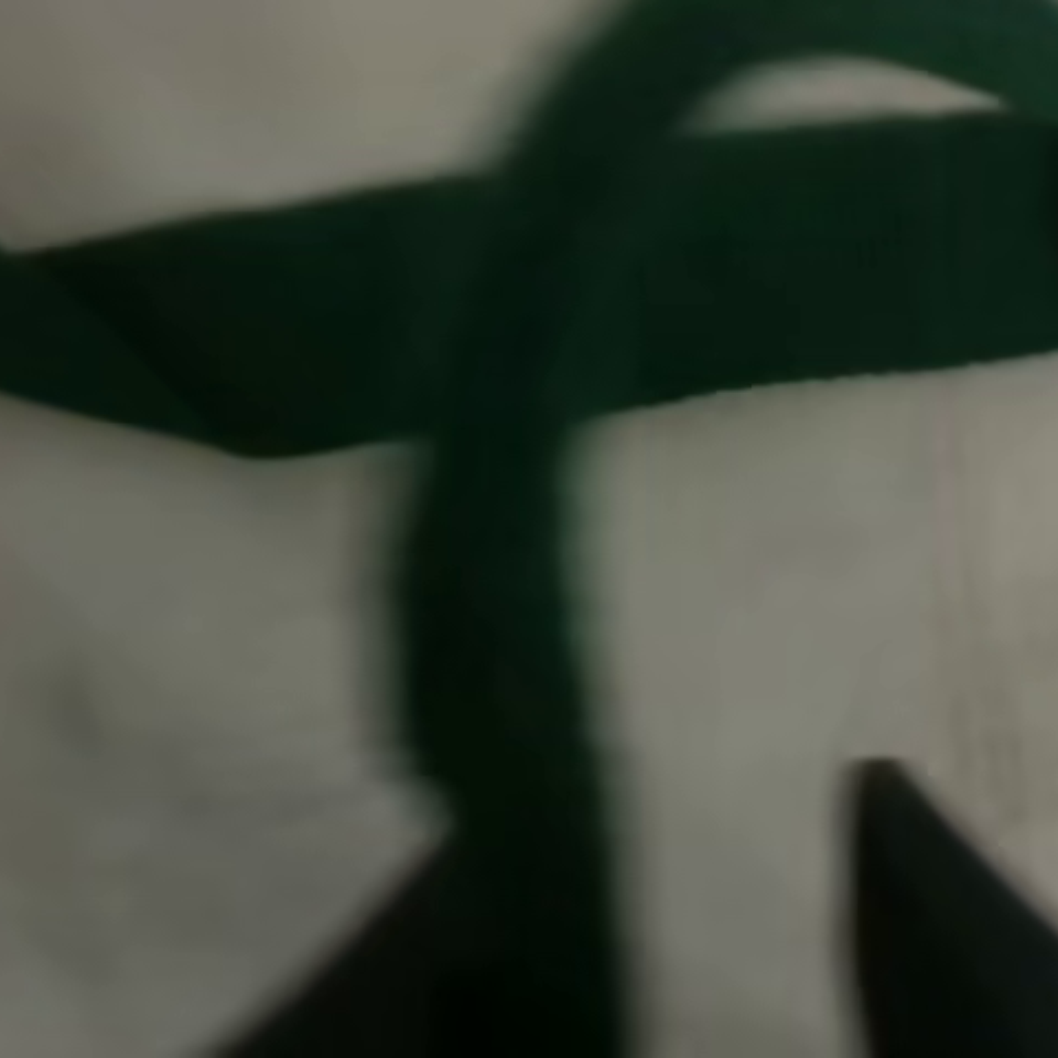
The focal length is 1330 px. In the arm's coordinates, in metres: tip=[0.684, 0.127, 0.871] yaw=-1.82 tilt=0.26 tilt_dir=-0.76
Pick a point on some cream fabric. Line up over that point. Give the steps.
Cream fabric: pixel (966, 541)
Going straight down, the gripper lands at: (589, 582)
Gap right in the image ≈ 0.073 m
Gap up in the image ≈ 0.004 m
Image right, in the arm's axes = (cos(yaw), sin(yaw)) = (cos(-1.82), sin(-1.82)) = (-0.247, -0.969)
Image up, in the arm's axes = (-sin(yaw), cos(yaw)) = (0.969, -0.247)
Move = gap right · image right + gap up · image up = 0.073 · (-0.247, -0.969) + 0.004 · (0.969, -0.247) = (-0.014, -0.072) m
Goal = tip + move = (0.684, 0.127) + (-0.014, -0.072) = (0.670, 0.055) m
Length of the move = √((-0.014)² + (-0.072)²) = 0.073 m
Already lined up (within 0.02 m)? 0.073 ≥ 0.02, so no
